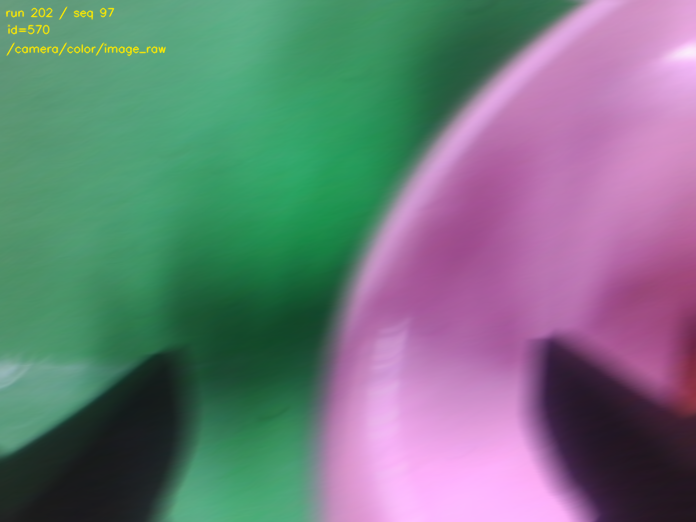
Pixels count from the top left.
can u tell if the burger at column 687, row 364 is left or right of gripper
right

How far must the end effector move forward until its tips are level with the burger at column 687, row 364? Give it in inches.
0.6

